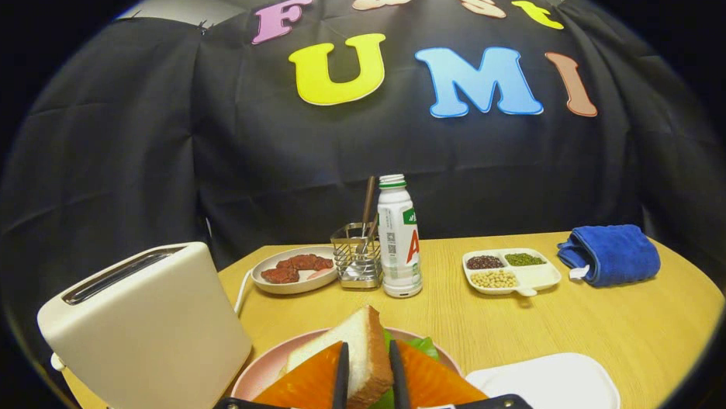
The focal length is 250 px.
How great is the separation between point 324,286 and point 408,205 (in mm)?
235

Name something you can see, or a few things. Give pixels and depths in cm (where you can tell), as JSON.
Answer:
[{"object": "wire utensil holder", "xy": [356, 261]}, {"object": "cream toaster", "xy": [153, 334]}, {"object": "wooden table", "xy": [641, 327]}, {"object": "folded blue towel", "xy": [610, 253]}, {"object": "empty white tray", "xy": [548, 393]}, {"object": "white bottle", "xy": [398, 237], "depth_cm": 35.1}]

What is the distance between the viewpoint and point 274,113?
0.745 meters

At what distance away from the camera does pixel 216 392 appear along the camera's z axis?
0.471 ft

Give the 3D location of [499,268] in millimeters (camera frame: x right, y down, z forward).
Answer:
(234, 116, 377)

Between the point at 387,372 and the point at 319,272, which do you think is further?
the point at 319,272

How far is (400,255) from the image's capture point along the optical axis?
1.166 ft

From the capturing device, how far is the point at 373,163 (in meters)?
0.704

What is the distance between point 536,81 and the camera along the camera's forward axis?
0.562m

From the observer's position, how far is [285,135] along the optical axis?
746 millimetres

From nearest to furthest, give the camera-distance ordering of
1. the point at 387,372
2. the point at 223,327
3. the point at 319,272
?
the point at 387,372 < the point at 223,327 < the point at 319,272

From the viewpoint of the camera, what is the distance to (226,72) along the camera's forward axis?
770 millimetres

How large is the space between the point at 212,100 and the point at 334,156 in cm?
59.9

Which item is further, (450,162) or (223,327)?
(450,162)

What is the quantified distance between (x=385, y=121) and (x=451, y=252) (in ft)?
1.449

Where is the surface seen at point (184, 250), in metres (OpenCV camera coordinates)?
(-0.170, 0.042, 0.195)

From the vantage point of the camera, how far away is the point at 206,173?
32.52 inches

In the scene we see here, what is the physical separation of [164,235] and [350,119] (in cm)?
75.0
